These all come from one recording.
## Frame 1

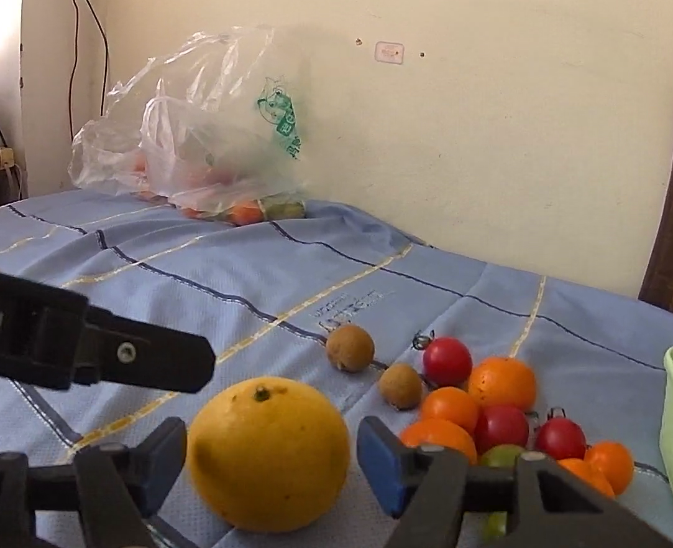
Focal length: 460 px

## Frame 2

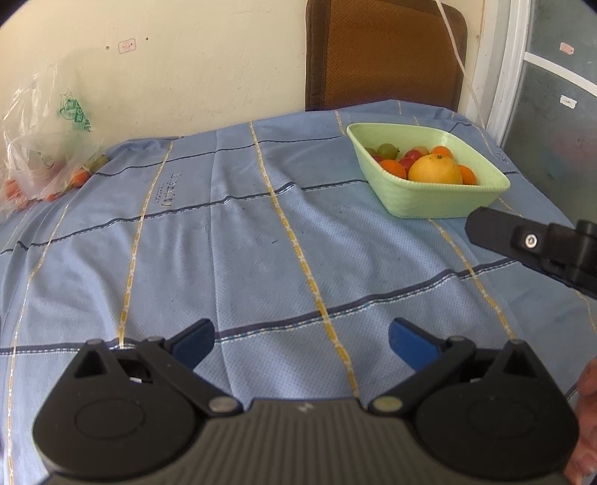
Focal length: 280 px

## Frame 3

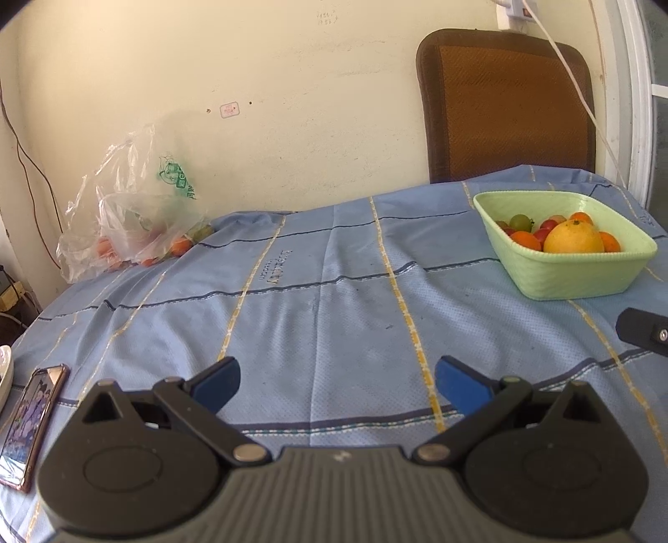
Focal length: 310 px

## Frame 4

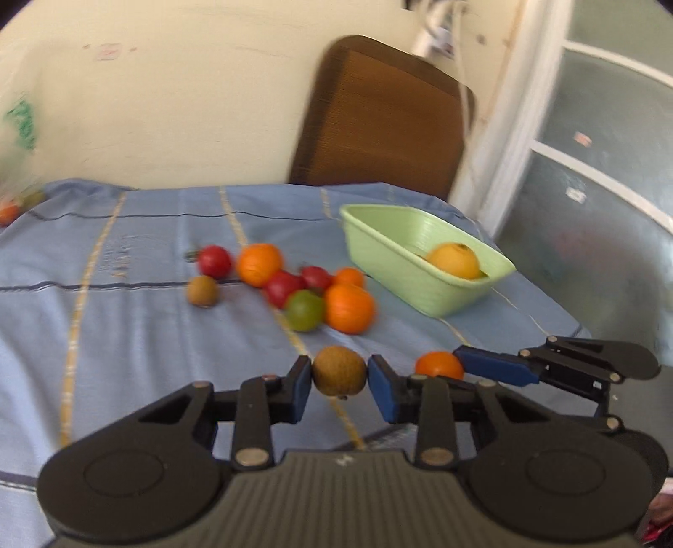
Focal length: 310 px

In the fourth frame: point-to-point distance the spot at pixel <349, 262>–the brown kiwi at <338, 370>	219 mm
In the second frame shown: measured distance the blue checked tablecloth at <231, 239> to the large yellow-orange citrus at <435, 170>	215 mm
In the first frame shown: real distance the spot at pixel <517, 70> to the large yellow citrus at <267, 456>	445 mm
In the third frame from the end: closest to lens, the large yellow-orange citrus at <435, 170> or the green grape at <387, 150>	the large yellow-orange citrus
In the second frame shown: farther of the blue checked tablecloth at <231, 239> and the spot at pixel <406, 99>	the spot at pixel <406, 99>
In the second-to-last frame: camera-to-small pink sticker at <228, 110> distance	443 mm
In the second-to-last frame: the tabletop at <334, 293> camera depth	294 mm
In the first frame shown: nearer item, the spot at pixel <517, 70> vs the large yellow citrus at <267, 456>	the large yellow citrus at <267, 456>
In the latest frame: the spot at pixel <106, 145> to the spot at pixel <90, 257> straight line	228 mm
